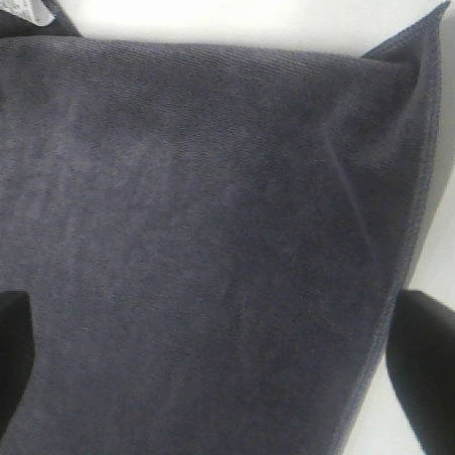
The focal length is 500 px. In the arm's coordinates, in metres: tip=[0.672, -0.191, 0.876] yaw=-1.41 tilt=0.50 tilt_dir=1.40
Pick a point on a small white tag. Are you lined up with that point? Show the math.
Small white tag: at (23, 4)
Going straight down, the gripper lands at: (339, 207)
Gap right in the picture ≈ -0.199 m
Gap up in the picture ≈ 0.105 m
Picture right, in the arm's axes = (cos(yaw), sin(yaw)) = (cos(-1.41), sin(-1.41)) = (0.160, -0.987)
Picture up, in the arm's axes = (-sin(yaw), cos(yaw)) = (0.987, 0.160)
Move = gap right × picture right + gap up × picture up = -0.199 × (0.160, -0.987) + 0.105 × (0.987, 0.160) = (0.072, 0.213) m
Goal = tip + move = (0.672, -0.191) + (0.072, 0.213) = (0.744, 0.022) m
Distance to move = √(0.072² + 0.213²) = 0.225 m
Lined up (within 0.02 m)? 0.225 ≥ 0.02, so no
